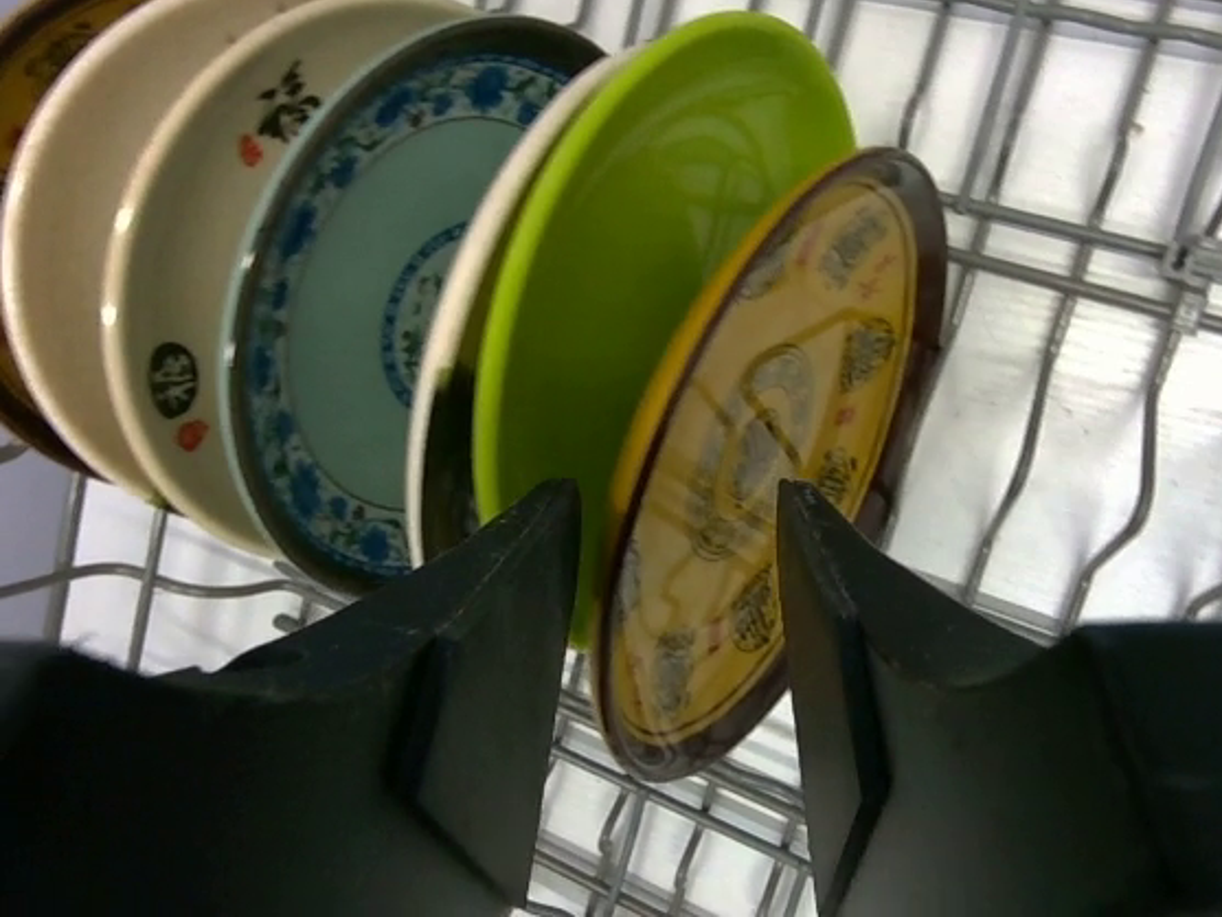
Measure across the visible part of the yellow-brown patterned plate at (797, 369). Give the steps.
Actual size ≈ 13.9 cm
Opposite edges: (651, 778), (873, 150)
Size in the image = √((873 - 651)² + (778 - 150)²) = 666 px
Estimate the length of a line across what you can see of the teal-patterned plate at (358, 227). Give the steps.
Actual size ≈ 12.0 cm
Opposite edges: (276, 542), (473, 20)
Size in the image = √((473 - 276)² + (542 - 20)²) = 558 px
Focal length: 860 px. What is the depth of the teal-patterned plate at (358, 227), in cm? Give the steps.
Depth = focal length · actual size / size in the image = 860 · 12.0 / 558 = 18.5 cm
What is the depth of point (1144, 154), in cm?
23.4
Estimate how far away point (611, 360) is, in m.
0.170
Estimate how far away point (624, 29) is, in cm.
27.8
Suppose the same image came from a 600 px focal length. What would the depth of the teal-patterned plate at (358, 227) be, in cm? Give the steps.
Depth = focal length · actual size / size in the image = 600 · 12.0 / 558 = 12.9 cm
